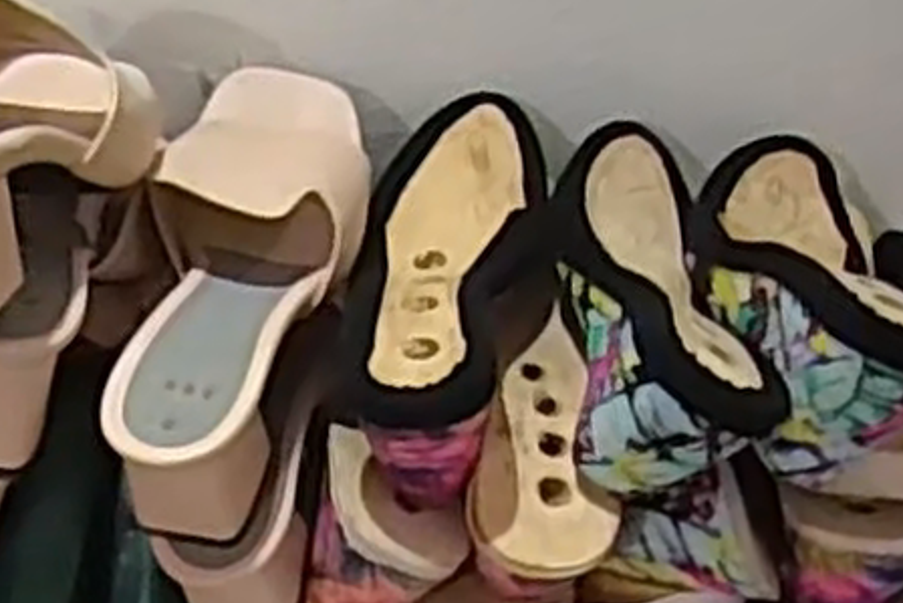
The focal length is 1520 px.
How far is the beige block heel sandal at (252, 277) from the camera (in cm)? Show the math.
Opposite edges: (288, 70), (187, 540)
True span ≈ 20.5 cm
Span in pixels = √((288 − 187)² + (540 − 70)²) = 481 px
Distance = focal length × true span / span in pixels = 1520 × 20.5 / 481 = 64.8 cm
